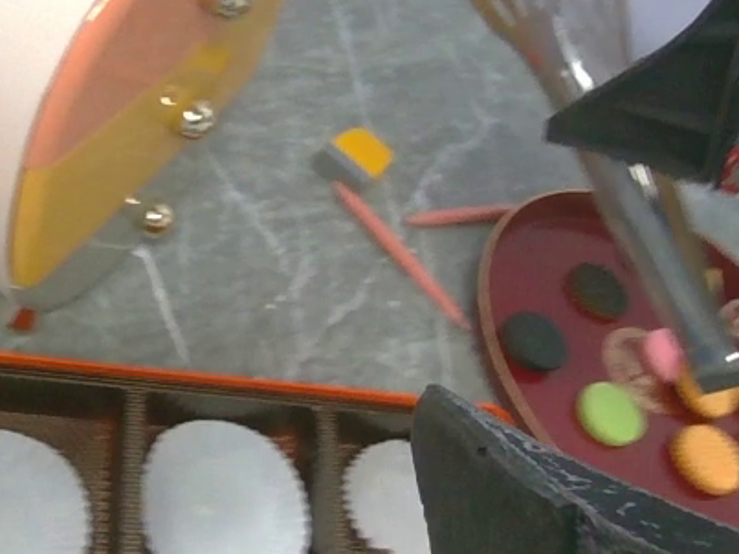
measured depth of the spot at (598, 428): 56.2 centimeters.
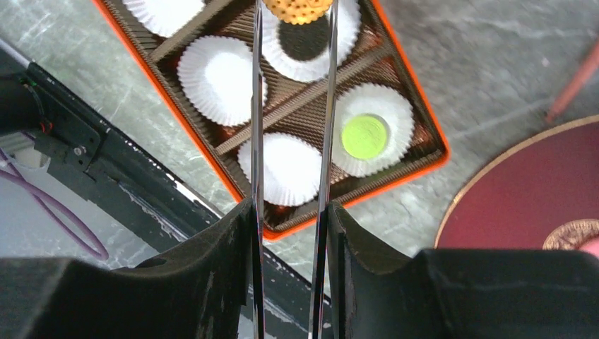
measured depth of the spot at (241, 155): 32.8 centimeters.
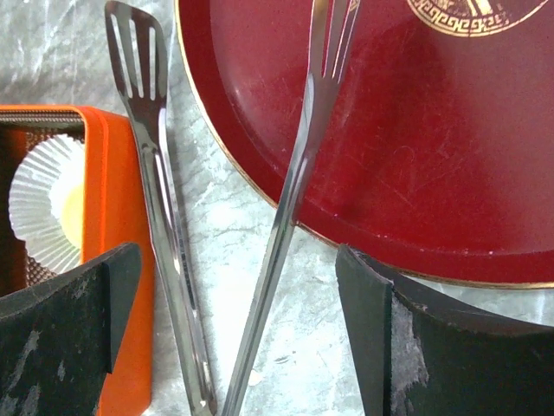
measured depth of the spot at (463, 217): 19.0 centimeters.
